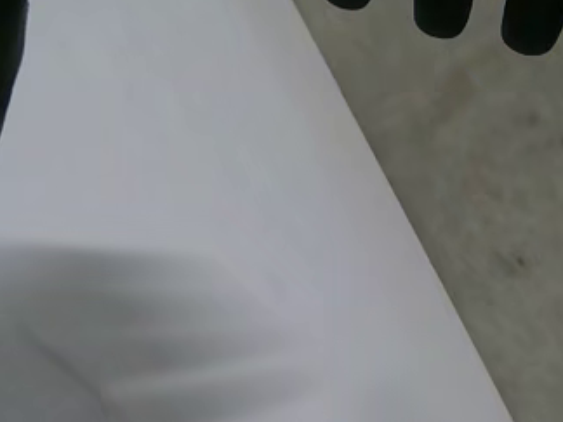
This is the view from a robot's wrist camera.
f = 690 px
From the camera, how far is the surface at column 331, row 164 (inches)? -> 22.4 in
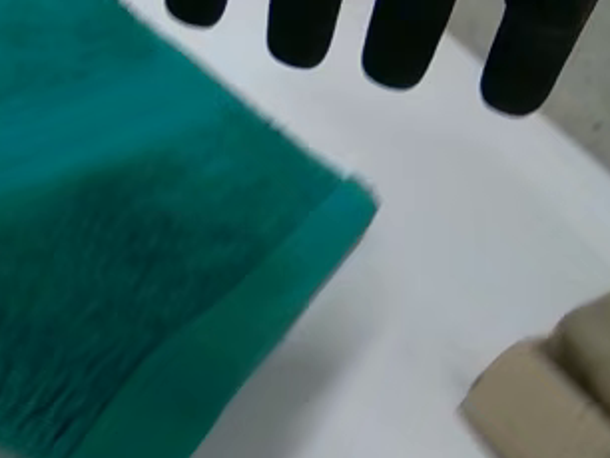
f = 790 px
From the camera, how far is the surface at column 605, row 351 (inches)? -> 9.8 in
